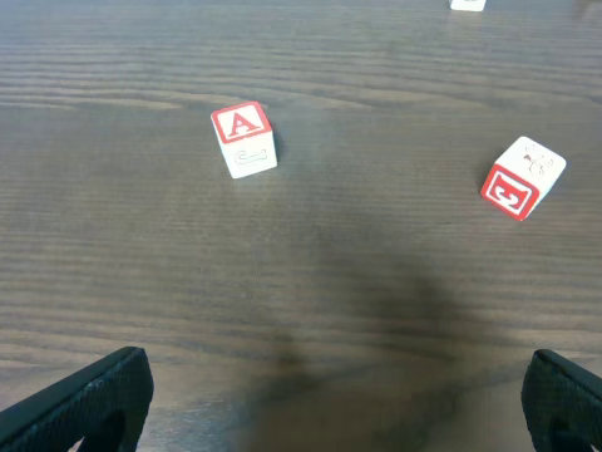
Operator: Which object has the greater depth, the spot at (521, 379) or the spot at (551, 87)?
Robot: It's the spot at (551, 87).
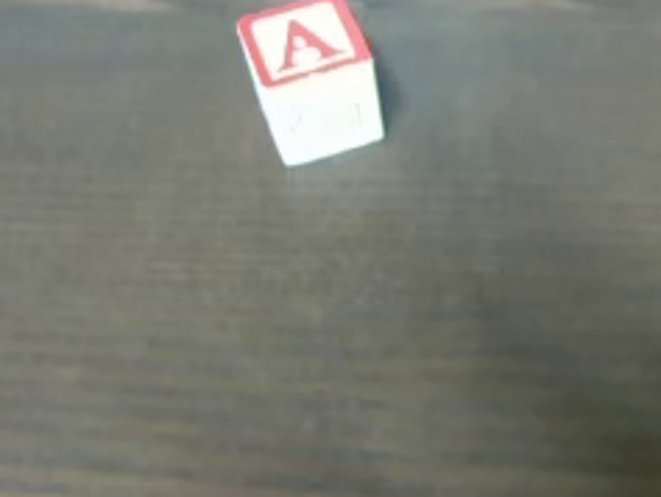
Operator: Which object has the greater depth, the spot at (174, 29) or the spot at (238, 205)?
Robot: It's the spot at (174, 29).
